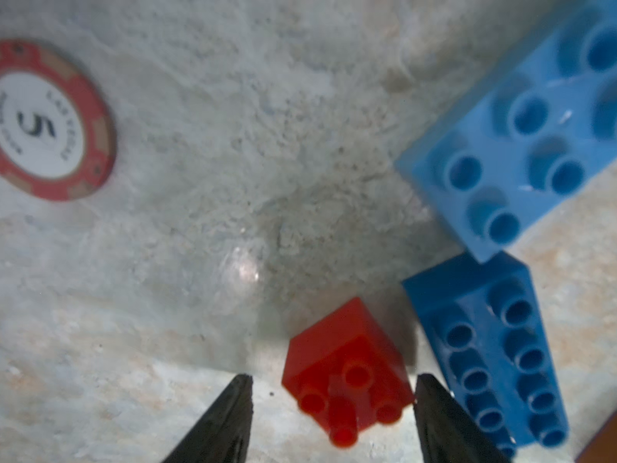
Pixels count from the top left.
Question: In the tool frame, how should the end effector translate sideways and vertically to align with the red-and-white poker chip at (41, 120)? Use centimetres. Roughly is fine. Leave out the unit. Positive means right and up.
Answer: [-8, 8]

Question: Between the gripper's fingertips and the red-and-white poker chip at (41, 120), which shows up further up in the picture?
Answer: the red-and-white poker chip at (41, 120)

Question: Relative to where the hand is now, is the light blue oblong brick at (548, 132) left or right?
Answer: right

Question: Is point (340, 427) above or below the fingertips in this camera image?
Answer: below

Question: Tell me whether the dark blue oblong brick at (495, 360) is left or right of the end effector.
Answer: right

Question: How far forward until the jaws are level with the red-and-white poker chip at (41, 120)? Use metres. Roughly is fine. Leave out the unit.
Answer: 0.02

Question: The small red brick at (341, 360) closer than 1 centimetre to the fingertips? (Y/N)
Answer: N

